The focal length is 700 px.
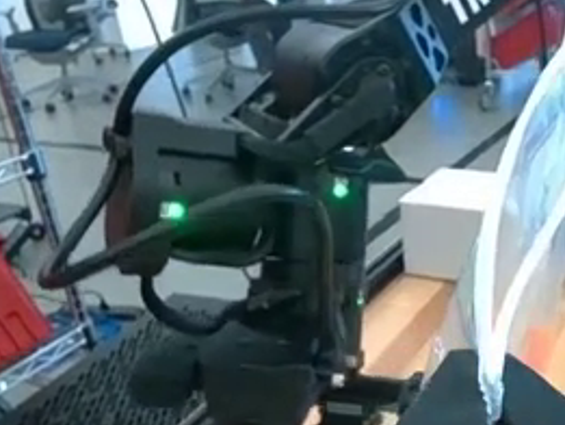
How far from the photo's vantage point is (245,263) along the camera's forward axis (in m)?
0.352

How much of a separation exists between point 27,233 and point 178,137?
9.221ft

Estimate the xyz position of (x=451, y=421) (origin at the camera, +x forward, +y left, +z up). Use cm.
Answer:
(7.5, -1.9, -2.3)

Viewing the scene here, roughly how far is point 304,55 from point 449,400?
0.299 metres

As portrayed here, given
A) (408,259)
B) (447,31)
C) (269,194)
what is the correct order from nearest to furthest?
(269,194) < (447,31) < (408,259)

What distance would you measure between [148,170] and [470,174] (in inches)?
17.71

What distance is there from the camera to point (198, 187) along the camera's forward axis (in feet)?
1.115

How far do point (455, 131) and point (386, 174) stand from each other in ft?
11.071

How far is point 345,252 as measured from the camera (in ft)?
1.190

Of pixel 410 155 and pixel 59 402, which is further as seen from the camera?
pixel 410 155

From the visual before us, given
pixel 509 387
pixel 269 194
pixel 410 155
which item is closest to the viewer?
pixel 509 387

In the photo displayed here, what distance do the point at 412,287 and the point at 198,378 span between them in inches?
13.48

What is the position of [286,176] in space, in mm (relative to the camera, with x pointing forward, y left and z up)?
(354, -4, 17)

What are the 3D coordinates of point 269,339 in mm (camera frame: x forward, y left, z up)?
(354, 5, -63)

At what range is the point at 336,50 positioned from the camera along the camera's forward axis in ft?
1.125

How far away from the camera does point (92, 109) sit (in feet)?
17.585

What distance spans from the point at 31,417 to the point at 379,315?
0.436 meters

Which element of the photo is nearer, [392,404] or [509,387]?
[509,387]

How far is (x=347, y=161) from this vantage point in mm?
361

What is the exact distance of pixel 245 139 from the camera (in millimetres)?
348

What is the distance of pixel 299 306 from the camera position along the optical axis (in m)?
0.352

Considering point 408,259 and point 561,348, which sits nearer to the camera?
point 561,348

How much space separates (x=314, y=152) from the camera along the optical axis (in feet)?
1.114
